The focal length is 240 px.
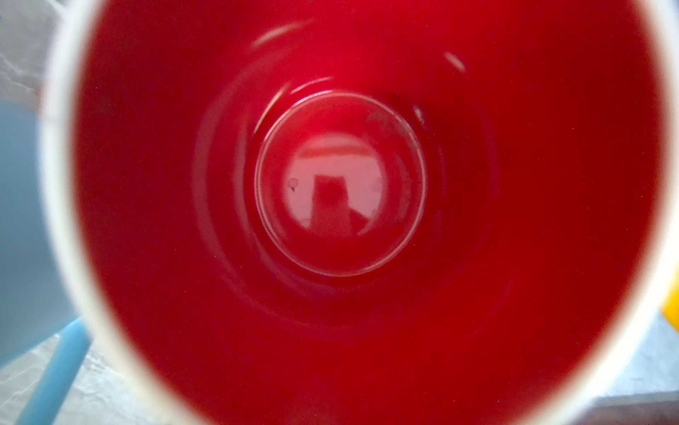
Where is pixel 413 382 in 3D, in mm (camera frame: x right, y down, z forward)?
(17, 33, 49)

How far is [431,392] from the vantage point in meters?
0.05

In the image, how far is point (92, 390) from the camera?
0.13 metres

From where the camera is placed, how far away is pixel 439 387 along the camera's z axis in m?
0.05

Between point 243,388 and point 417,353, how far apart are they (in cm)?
3.8

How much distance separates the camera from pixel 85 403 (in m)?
0.13

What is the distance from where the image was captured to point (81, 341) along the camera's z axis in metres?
0.09

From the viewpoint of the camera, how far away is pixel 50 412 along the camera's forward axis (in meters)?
0.08

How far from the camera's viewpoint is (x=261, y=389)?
0.04 m

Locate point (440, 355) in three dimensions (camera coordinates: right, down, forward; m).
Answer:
(0.024, 0.030, 0.052)

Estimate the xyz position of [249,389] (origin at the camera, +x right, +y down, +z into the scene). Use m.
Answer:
(-0.015, 0.031, 0.043)

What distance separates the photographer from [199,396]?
0.04 metres

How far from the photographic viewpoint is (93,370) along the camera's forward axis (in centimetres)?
12.6
